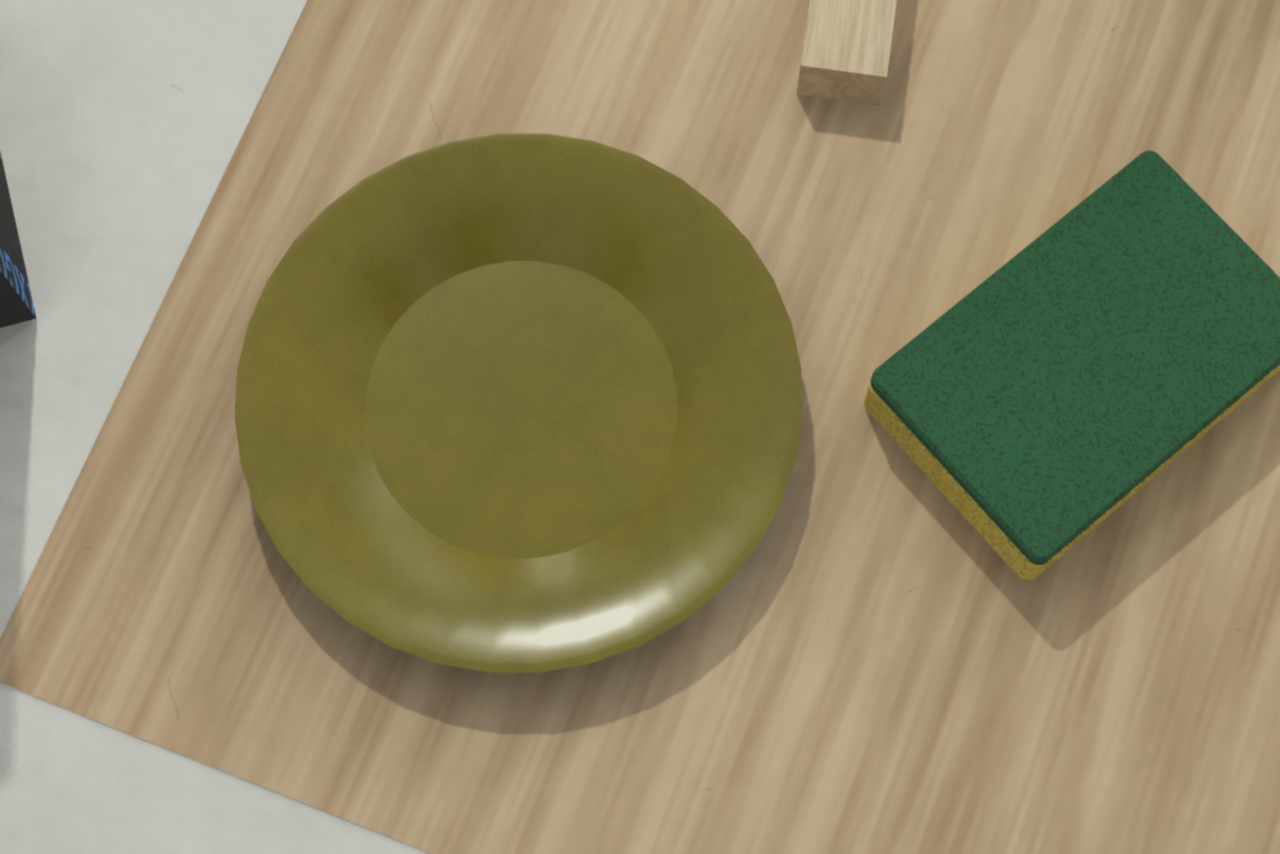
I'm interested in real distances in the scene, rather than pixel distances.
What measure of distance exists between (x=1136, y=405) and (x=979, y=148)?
0.098m

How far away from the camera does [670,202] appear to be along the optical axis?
63.9 cm

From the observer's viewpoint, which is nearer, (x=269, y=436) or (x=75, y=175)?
(x=269, y=436)

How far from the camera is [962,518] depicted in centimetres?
62.7

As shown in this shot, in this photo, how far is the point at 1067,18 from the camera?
2.209ft

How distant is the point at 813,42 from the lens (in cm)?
65.0

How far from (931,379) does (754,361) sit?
50 mm

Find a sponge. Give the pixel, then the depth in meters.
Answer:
[1084,364], 0.614 meters

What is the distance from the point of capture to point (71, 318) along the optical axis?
2.117 ft

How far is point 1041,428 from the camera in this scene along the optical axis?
60.9 cm

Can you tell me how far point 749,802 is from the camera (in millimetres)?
604

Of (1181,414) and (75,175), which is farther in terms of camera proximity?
(75,175)

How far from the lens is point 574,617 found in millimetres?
606

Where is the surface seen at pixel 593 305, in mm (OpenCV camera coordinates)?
(-13, -35, 642)

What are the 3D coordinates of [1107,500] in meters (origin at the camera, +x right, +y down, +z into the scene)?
(0.126, 0.020, 0.603)

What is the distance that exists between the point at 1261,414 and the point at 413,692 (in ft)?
0.824

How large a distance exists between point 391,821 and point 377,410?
11.5cm
